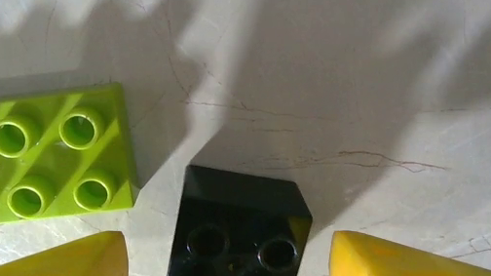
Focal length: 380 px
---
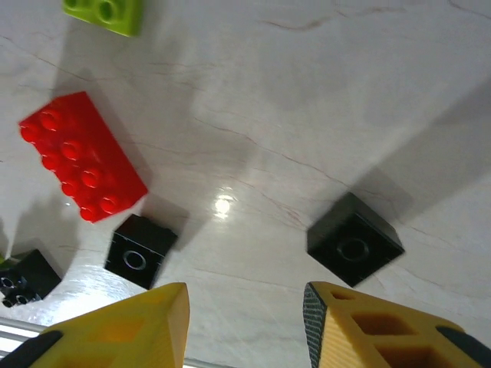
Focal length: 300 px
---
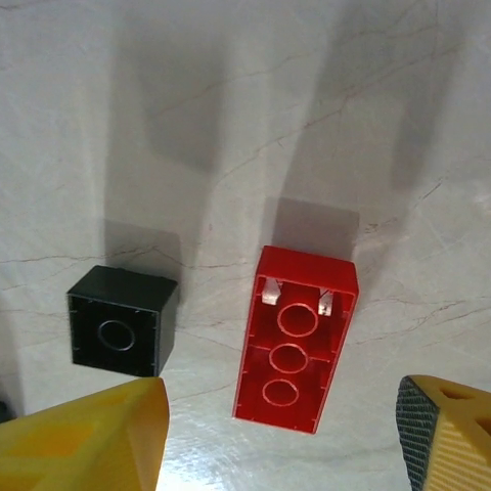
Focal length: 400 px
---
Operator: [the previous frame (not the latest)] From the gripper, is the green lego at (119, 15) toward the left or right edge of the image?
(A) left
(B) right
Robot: (A)
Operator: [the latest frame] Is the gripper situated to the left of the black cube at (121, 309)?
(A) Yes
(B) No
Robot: (B)
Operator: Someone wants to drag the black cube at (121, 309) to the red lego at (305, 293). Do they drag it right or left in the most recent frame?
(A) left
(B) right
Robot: (B)
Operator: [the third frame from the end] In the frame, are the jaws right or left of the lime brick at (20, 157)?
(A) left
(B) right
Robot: (B)
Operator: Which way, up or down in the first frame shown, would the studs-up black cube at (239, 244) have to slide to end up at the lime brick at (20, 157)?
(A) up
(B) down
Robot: (A)
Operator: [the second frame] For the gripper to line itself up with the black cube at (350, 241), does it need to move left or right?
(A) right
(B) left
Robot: (A)
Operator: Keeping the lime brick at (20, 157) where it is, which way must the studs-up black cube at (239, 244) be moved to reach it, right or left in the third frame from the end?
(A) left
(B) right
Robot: (A)
